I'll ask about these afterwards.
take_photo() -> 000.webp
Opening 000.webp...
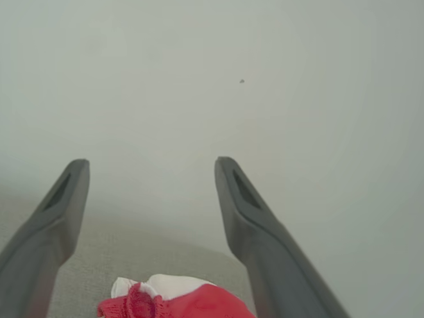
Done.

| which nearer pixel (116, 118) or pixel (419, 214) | pixel (116, 118) |
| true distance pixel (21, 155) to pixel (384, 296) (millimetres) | 750 |
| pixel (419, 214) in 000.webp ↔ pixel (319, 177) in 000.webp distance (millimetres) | 207 |
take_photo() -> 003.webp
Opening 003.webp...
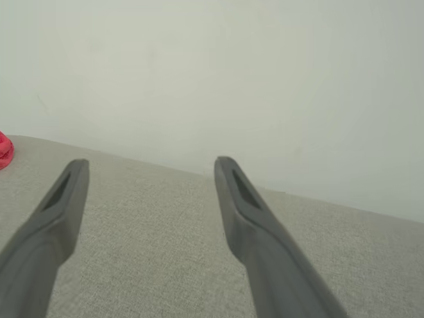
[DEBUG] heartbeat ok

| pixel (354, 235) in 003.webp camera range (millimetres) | 330 |
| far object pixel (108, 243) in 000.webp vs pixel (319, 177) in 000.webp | pixel (319, 177) in 000.webp |
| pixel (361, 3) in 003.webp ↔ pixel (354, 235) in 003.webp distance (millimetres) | 314 |
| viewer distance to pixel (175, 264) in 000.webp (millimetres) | 372 |
